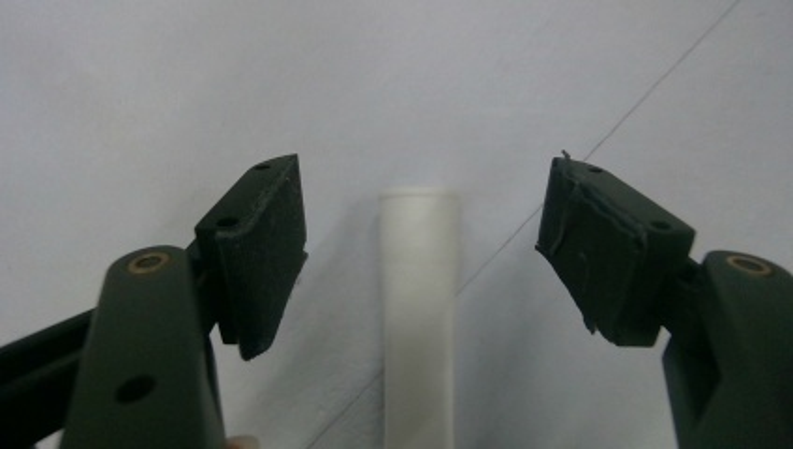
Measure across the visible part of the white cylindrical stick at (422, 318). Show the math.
Real size ≈ 2.0 cm
Edges: (382, 318), (453, 318)
Size in the image = 453 - 382 = 71 px
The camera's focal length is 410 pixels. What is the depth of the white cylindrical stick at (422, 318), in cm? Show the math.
Distance = focal length · real size / size in the image = 410 · 2.0 / 71 = 11.5 cm
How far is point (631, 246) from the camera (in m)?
0.076
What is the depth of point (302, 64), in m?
0.144
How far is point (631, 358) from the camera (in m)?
0.130
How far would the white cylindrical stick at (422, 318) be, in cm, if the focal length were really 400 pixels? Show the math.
Distance = focal length · real size / size in the image = 400 · 2.0 / 71 = 11.3 cm
